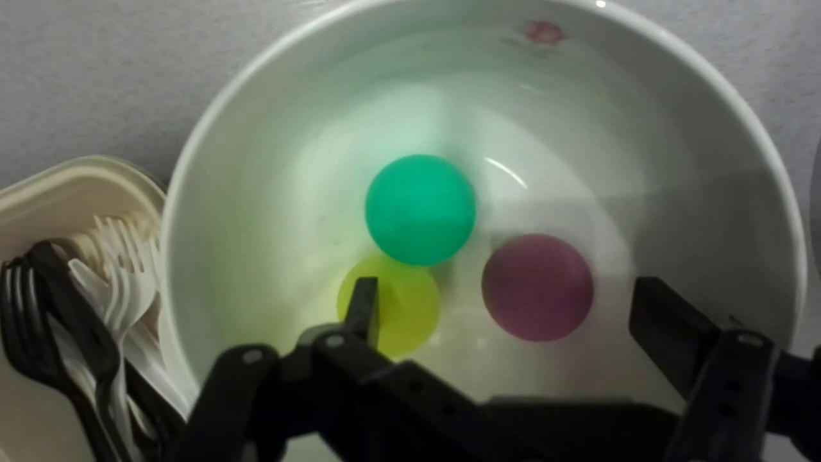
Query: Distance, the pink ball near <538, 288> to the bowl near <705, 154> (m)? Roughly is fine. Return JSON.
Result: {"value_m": 0.08}
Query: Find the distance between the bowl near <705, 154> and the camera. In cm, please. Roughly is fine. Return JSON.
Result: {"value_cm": 12}
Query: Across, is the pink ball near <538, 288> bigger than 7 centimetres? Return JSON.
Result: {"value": false}
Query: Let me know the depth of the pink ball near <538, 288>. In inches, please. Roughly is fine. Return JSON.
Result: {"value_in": 7}
